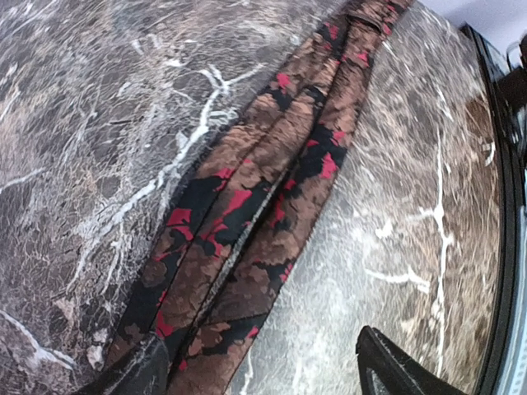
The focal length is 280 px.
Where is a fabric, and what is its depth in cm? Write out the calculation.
Position in the image: (290, 140)
Opposite edges: (209, 155), (319, 212)
Apparent size = √((319 − 209)² + (212 − 155)²) = 124 px
Physical size ≈ 8.1 cm
Distance = focal length × physical size / apparent size = 280 × 8.1 / 124 = 18.3 cm
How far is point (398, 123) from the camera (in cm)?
24.1
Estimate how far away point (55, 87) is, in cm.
18.1
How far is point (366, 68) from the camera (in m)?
0.242
